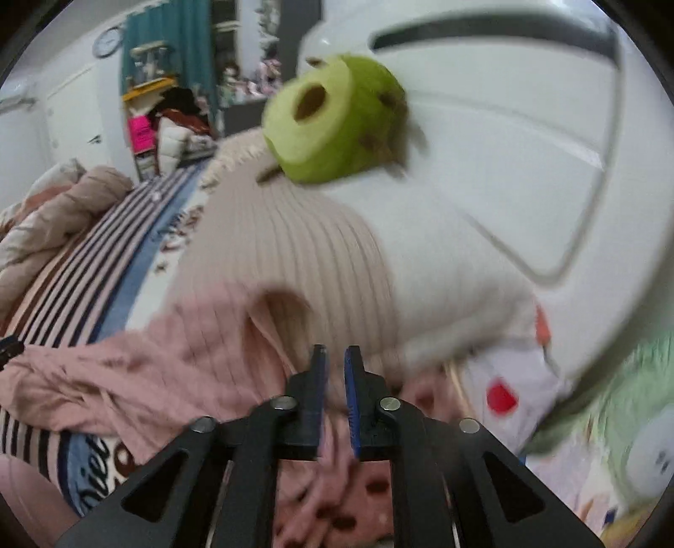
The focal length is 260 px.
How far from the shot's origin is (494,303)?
20.5 cm

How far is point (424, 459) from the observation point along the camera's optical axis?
0.05m

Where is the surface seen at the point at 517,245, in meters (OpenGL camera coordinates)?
(0.204, 0.044, -0.227)

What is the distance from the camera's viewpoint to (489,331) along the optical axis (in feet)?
0.70

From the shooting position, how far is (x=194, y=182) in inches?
33.21

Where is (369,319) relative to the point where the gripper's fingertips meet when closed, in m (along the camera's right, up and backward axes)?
(0.029, 0.011, -0.068)

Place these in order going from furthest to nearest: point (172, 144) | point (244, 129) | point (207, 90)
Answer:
point (207, 90)
point (172, 144)
point (244, 129)

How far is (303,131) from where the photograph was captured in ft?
1.31

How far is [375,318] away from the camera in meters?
0.20

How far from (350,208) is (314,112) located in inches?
9.33

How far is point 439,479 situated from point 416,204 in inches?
11.07

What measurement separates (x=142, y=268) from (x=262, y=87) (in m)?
1.37

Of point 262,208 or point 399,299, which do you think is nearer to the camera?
point 399,299

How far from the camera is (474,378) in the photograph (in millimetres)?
210

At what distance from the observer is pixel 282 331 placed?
196mm

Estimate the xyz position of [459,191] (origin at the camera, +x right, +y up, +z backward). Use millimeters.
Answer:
(172, 126, -298)

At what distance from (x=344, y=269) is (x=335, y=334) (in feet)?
0.17

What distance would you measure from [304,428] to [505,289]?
0.719ft

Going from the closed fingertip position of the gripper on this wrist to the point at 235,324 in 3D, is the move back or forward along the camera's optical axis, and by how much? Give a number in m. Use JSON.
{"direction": "forward", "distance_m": 0.064}

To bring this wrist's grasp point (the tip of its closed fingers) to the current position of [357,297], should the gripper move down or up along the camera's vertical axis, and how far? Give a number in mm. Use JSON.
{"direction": "up", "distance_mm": 28}

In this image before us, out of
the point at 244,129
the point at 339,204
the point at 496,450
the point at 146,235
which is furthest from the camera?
the point at 244,129

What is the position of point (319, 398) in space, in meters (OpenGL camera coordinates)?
(-0.004, -0.038, -0.083)

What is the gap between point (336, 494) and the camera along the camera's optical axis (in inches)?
6.01

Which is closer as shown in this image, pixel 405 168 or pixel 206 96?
pixel 405 168

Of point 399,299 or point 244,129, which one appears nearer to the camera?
point 399,299

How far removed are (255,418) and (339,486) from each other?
14.9 centimetres

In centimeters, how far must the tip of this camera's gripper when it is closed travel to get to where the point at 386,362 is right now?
8.9
